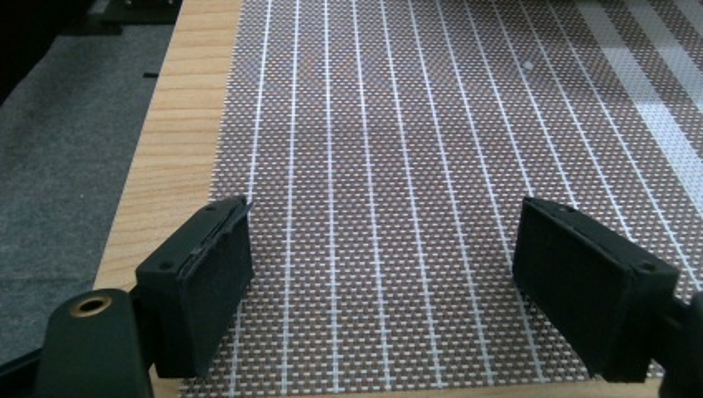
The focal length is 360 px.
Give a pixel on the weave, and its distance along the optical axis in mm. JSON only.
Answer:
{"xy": [385, 224], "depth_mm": 113}

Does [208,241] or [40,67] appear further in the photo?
[40,67]

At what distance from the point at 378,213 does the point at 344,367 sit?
46 millimetres

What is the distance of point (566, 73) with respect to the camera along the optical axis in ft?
0.473

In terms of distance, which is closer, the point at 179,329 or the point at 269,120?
the point at 179,329

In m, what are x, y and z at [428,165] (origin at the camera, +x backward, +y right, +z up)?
(-0.123, 0.027, 0.011)

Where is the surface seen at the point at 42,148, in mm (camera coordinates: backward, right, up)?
(-887, -767, 124)

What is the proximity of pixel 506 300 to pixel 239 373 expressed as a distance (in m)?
0.075

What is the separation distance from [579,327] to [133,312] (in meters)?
0.083

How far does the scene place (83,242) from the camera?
77.1cm

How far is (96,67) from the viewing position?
3.382ft

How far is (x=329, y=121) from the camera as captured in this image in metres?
0.132

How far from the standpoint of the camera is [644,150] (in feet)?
0.411

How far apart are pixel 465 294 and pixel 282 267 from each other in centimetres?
5.3

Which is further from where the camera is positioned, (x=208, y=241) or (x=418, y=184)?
(x=418, y=184)

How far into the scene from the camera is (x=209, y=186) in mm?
120

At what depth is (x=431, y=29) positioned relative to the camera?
158 mm

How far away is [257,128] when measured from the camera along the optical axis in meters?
0.131
